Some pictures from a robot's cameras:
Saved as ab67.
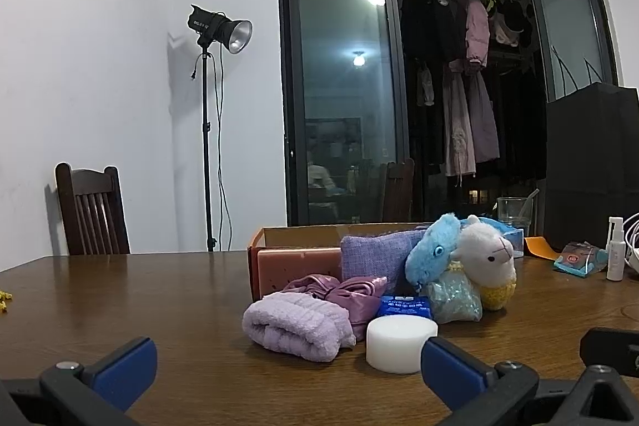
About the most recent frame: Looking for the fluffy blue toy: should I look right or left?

right

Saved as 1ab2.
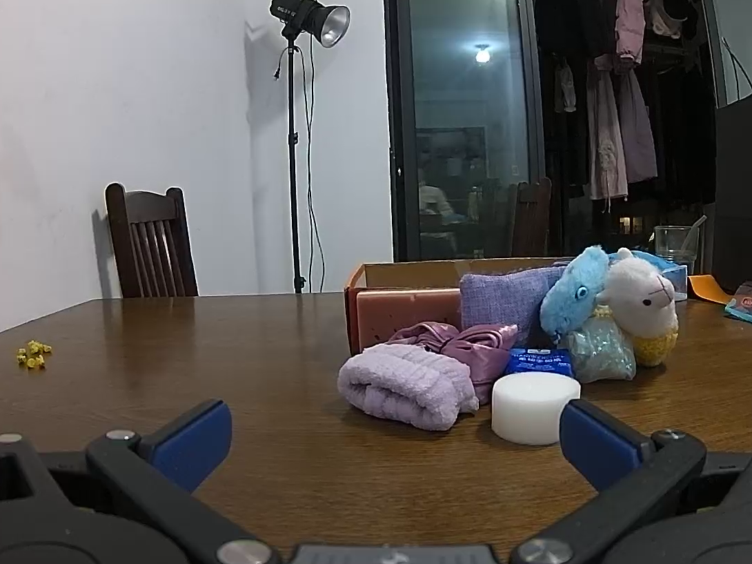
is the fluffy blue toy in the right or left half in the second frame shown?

right

